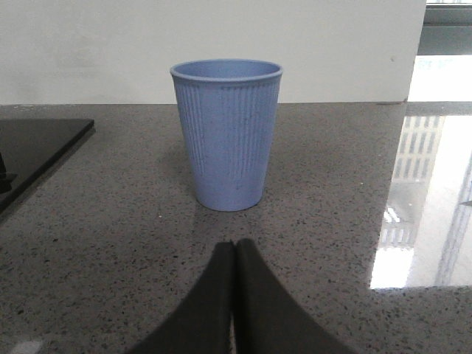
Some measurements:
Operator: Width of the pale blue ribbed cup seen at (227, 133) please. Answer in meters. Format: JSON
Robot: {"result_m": 0.065}
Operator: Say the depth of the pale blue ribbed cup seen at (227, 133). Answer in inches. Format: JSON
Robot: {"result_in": 9.6}
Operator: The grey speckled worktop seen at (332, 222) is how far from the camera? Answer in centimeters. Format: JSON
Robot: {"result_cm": 27.6}
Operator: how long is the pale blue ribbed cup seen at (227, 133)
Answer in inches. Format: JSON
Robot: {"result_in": 4.9}
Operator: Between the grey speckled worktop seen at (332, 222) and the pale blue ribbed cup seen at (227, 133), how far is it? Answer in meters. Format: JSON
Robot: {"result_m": 0.107}
